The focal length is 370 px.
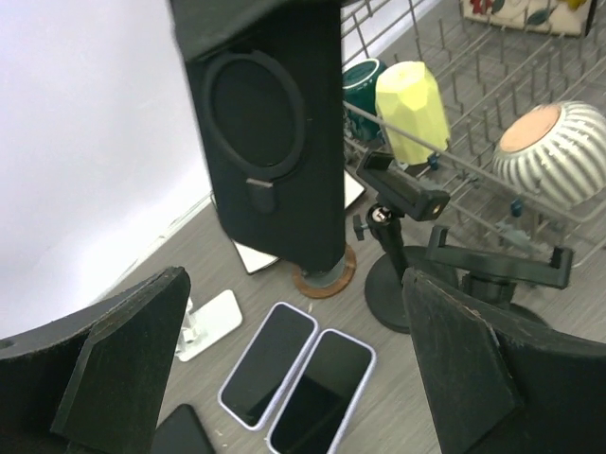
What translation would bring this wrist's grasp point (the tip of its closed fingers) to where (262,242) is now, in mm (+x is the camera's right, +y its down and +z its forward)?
(-17, -11, 39)

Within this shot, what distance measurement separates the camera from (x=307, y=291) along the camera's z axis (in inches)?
19.82

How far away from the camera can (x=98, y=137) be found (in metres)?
0.585

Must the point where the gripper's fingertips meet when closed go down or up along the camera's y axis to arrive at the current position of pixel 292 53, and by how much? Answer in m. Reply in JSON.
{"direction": "up", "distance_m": 0.079}

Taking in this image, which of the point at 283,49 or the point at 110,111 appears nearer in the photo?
the point at 283,49

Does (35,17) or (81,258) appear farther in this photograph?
(81,258)

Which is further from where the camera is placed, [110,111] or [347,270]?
[110,111]

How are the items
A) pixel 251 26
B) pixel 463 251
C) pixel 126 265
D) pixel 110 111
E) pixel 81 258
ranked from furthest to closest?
pixel 126 265, pixel 81 258, pixel 110 111, pixel 463 251, pixel 251 26

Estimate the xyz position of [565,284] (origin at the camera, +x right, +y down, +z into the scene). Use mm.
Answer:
(142, 30, 199)

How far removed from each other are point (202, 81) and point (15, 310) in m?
0.721

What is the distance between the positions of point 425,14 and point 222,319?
70.6cm

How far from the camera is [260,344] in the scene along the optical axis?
48.3 cm

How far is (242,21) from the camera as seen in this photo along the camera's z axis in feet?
0.393

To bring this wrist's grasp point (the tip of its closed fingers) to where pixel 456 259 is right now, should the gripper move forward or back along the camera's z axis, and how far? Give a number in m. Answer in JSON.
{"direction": "forward", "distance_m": 0.072}

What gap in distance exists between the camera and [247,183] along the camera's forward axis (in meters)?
0.171

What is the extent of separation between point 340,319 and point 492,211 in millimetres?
233

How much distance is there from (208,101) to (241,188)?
0.136ft

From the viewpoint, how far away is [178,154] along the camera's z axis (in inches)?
26.58

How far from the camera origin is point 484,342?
0.085 m

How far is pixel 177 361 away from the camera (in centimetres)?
53.7

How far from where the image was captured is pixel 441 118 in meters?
0.460

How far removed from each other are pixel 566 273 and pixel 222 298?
45.2 centimetres

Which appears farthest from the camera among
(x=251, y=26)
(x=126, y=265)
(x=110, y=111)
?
(x=126, y=265)

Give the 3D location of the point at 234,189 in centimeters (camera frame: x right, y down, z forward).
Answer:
(-3.4, -1.9, 18.1)

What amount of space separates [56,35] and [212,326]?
1.475 feet

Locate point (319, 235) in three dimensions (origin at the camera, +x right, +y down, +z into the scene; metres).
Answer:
(0.007, 0.003, 0.165)

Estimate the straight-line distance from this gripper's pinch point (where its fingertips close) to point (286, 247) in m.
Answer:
0.032
